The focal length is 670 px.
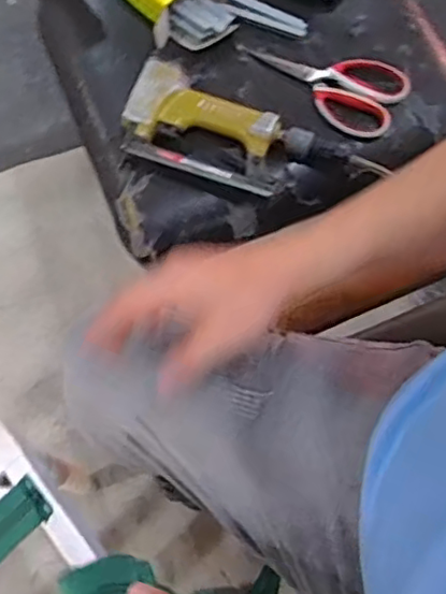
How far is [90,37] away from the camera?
816mm

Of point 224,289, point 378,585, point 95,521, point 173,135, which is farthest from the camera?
point 95,521

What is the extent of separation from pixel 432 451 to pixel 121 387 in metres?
0.292

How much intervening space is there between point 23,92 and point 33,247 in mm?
331

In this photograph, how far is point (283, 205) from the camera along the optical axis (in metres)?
0.740

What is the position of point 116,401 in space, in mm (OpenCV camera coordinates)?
(-96, 93, 607)

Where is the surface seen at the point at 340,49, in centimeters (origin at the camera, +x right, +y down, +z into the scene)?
(13.9, -29.4, 78.5)

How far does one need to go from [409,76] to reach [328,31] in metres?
0.116

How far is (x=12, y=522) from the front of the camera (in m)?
0.664

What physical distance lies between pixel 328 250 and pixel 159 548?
0.706m

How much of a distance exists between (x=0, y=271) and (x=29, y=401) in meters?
0.257

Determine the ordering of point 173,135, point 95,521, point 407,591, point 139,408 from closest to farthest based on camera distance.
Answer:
1. point 407,591
2. point 139,408
3. point 173,135
4. point 95,521

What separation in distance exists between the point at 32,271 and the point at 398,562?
947 mm

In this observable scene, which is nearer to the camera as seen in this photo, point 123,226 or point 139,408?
point 139,408

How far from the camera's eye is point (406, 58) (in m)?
0.781

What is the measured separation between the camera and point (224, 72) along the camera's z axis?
0.789 meters

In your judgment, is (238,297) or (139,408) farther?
(139,408)

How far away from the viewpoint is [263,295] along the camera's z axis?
52.0 centimetres

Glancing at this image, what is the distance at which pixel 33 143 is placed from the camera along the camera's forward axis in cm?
130.9

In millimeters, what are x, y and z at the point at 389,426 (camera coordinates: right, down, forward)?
(115, 89, 472)

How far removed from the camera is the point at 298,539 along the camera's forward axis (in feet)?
1.829

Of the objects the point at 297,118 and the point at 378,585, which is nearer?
the point at 378,585

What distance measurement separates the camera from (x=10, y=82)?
1.323 metres
